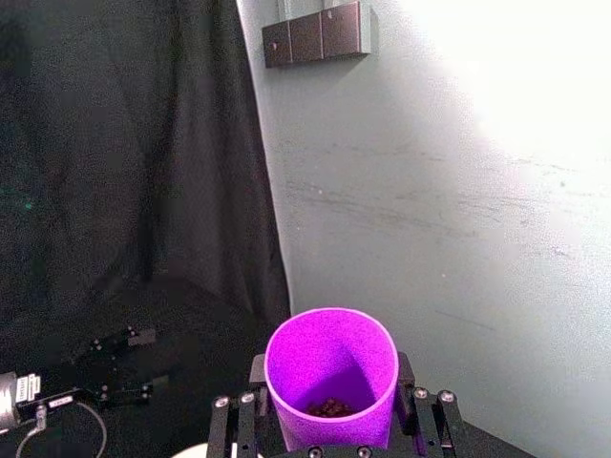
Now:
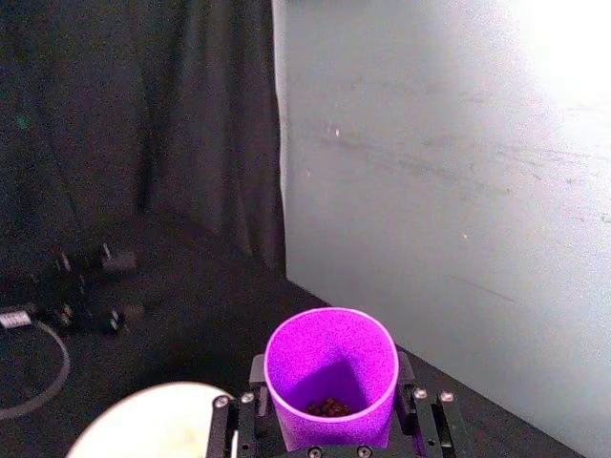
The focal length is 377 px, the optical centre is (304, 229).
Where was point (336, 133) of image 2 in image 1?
[319, 192]
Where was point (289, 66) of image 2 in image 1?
[272, 135]
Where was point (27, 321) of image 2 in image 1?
[70, 400]
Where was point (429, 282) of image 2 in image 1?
[418, 320]
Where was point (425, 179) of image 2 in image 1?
[402, 228]
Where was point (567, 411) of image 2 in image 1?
[559, 430]
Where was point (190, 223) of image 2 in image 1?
[193, 286]
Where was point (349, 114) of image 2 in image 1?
[330, 175]
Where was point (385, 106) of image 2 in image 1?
[360, 166]
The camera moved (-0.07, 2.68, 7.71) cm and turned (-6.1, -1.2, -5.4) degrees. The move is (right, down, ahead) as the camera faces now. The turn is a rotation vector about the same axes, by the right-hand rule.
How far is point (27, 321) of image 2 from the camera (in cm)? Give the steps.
Same point in image 1: (70, 400)
Lens distortion: small
Without the rotation = (70, 400) rotated by (6.1, 1.2, 5.4) degrees = (77, 331)
Parallax in x = 77 − 27 = 50 px
Pixels from centre = 77 − 304 = -227 px
Depth = (focal length × move right − pixels from centre × move ahead) / parallax = (377 × (-0.07) − (-227) × 7.71) / 50 = (-26.39 − (-1750.17)) / 50 = 1723.78 / 50 = 34.5 cm
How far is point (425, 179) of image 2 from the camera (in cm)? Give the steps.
Same point in image 1: (402, 228)
Lens distortion: small
Without the rotation = (402, 228) rotated by (6.1, 1.2, 5.4) degrees = (413, 197)
Parallax in y = 197 − 179 = 18 px
Pixels from centre = 197 − 229 = -32 px
Depth = (focal length × move down − pixels from centre × move ahead) / parallax = (377 × 2.68 − (-32) × 7.71) / 18 = (1010.36 − (-246.72)) / 18 = 1257.08 / 18 = 69.8 cm
